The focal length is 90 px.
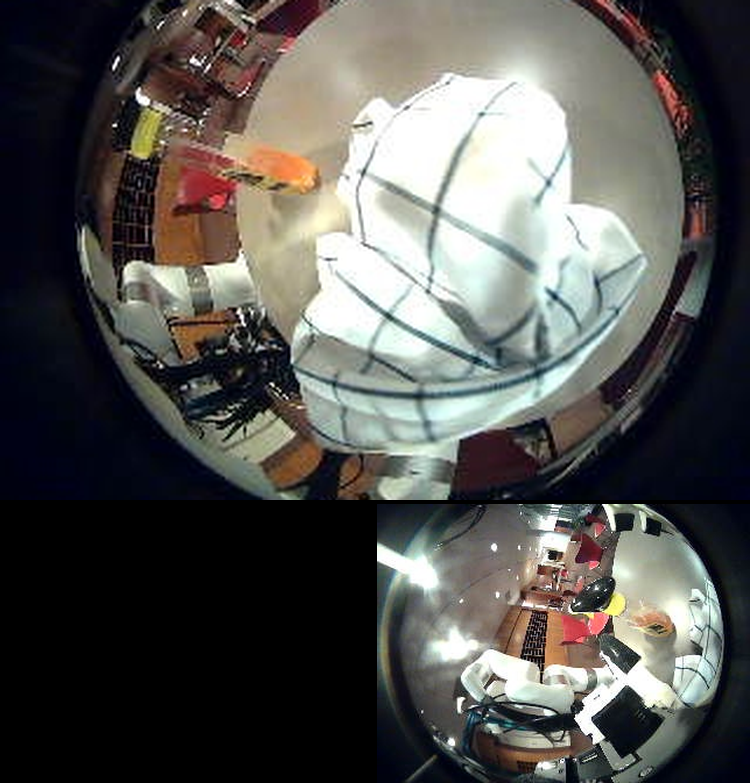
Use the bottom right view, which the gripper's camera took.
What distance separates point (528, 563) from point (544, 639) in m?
4.754

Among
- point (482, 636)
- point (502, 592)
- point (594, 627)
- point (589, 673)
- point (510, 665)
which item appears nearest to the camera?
point (510, 665)

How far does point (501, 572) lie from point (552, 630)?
3057mm

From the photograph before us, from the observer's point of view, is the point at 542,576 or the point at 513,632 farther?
the point at 542,576

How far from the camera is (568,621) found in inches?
46.98

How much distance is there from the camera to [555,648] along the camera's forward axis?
3.344 m

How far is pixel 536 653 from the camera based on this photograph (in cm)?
307.1

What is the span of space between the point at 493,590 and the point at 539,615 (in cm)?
224.0

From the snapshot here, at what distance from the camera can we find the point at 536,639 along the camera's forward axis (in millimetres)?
3341

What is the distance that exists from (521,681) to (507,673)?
3.13 inches

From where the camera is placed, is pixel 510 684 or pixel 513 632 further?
pixel 513 632

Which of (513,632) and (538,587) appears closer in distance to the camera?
(513,632)

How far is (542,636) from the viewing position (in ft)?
11.378

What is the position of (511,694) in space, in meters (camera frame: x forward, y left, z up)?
(0.179, 0.127, -0.131)

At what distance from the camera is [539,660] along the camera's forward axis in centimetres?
301.7

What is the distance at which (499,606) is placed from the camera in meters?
2.819

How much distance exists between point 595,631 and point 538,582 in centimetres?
571.7

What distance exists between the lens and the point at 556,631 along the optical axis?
12.310 ft

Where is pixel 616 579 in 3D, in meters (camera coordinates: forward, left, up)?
(0.307, -0.243, 0.277)

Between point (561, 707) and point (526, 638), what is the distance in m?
3.357

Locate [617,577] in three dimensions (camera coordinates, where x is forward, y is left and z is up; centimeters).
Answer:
(29.6, -24.5, 28.4)

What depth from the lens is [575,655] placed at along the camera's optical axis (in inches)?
106.21

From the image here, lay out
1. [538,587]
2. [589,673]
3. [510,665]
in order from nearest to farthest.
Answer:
[510,665] < [589,673] < [538,587]
